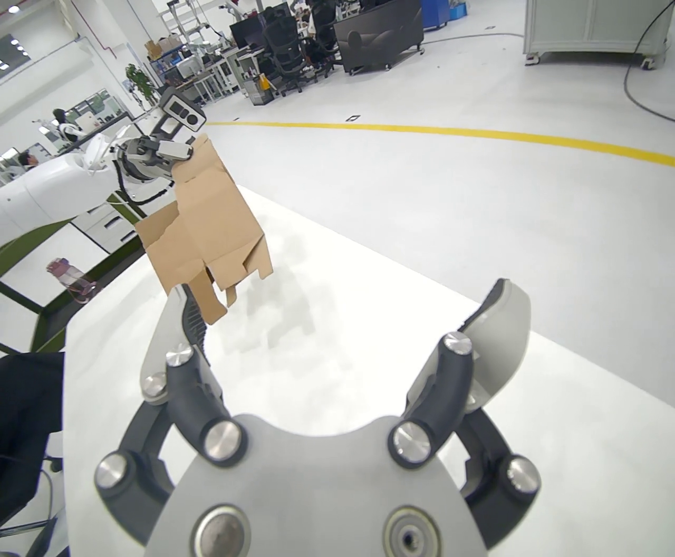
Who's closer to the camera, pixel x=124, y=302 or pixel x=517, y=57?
pixel x=124, y=302

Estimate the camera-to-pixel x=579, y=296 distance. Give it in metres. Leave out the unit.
0.80

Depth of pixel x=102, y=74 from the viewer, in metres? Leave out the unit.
4.00

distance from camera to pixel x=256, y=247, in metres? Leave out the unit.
0.30

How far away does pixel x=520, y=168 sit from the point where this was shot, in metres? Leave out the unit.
1.28

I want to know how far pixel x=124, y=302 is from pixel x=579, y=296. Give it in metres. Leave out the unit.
1.35

